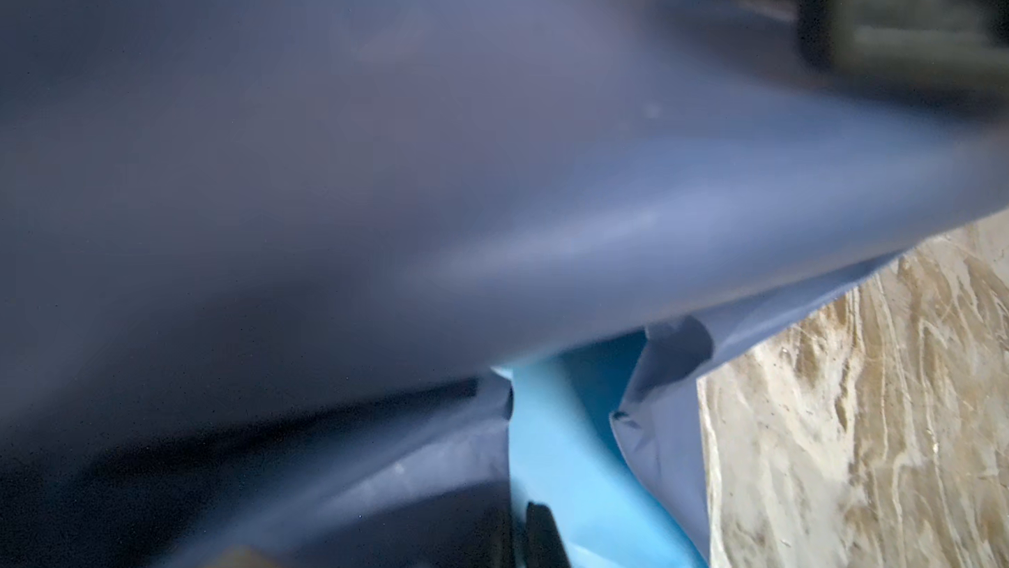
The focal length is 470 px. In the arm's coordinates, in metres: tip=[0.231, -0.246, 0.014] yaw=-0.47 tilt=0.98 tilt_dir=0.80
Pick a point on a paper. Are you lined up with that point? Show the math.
Paper: at (583, 482)
Going straight down, the gripper lands at: (503, 542)
Error right in the picture ~ 0.017 m
Error up in the picture ~ 0.011 m
Picture right, in the arm's axes = (cos(yaw), sin(yaw)) = (cos(-0.47), sin(-0.47)) = (0.892, -0.453)
Picture up, in the arm's axes = (-sin(yaw), cos(yaw)) = (0.453, 0.892)
Move = error right * picture right + error up * picture up = 0.017 * (0.892, -0.453) + 0.011 * (0.453, 0.892) = (0.020, 0.002) m
Target = tip + move = (0.231, -0.246) + (0.020, 0.002) = (0.251, -0.244) m
Distance to move = sqrt(0.020**2 + 0.002**2) = 0.02010 m
Lined up (within 0.02 m)? 0.02010 >= 0.02, so no
